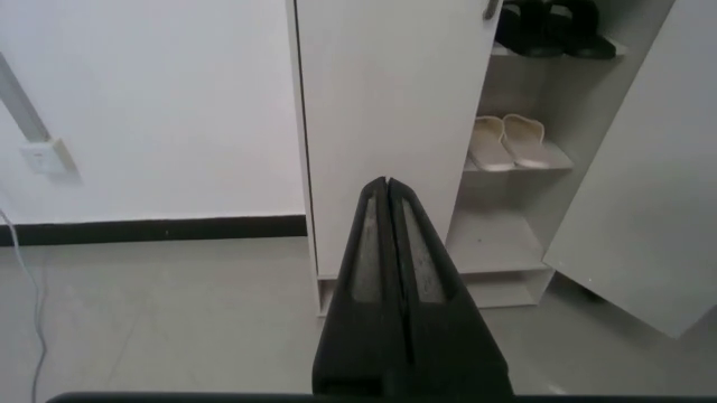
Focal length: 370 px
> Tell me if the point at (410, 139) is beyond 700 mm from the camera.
No
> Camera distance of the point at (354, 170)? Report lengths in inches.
20.2 in
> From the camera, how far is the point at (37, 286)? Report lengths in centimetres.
81.5 cm
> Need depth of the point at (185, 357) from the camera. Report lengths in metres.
0.697 m
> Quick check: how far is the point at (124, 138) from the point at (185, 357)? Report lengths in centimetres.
45.2 cm
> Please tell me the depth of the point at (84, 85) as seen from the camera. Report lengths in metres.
0.664 m
